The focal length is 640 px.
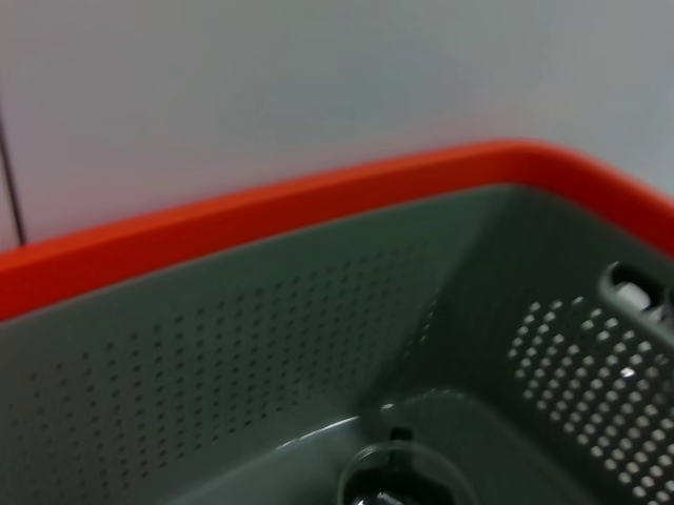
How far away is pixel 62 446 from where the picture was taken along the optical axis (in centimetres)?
29.1

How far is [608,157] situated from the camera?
1.454 ft

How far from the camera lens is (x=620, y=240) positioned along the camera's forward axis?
333 mm

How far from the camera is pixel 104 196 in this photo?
9.46 inches

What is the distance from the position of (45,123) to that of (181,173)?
54 mm

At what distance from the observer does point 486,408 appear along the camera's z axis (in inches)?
17.43

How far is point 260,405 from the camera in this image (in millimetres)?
362

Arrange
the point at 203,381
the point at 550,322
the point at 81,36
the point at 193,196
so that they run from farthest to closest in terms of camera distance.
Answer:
the point at 550,322
the point at 203,381
the point at 193,196
the point at 81,36

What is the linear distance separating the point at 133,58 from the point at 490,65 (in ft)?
0.580

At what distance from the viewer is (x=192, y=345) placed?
0.295 meters

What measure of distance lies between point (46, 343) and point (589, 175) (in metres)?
0.268

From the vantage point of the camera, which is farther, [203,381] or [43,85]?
[203,381]

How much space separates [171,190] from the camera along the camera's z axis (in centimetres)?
25.5

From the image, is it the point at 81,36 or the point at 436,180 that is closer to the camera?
the point at 81,36

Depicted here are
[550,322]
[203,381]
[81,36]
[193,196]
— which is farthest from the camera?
[550,322]

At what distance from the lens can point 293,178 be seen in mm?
288

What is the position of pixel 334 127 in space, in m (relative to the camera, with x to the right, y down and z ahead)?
(0.002, -0.057, 0.281)

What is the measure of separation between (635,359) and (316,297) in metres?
0.175

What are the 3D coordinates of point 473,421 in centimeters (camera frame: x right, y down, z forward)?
(9.6, 11.2, 43.6)

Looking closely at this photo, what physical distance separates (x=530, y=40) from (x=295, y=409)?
242mm

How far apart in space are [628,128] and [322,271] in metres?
0.254

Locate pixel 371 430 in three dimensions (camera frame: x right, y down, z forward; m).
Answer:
(0.027, 0.114, 0.420)
